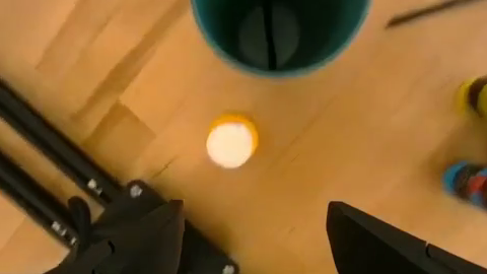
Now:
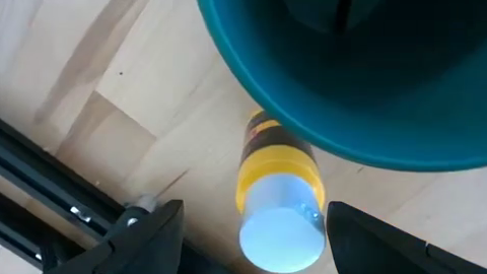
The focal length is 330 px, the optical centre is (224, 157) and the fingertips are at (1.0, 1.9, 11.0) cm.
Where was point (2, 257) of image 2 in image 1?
[25, 227]
